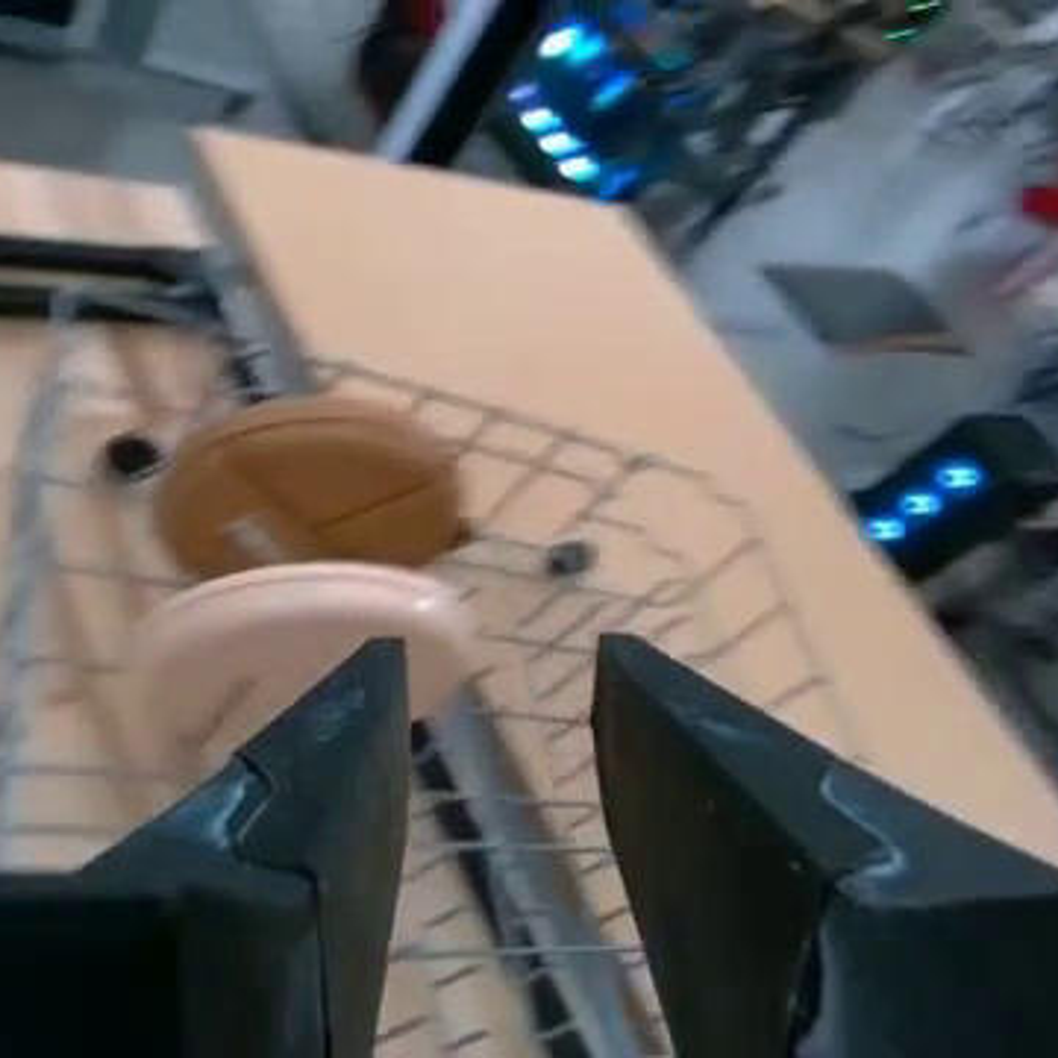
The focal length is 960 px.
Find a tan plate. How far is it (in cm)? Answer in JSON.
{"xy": [245, 642], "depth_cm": 43.8}
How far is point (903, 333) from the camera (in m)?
3.639
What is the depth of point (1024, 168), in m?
4.642
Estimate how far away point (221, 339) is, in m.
0.822
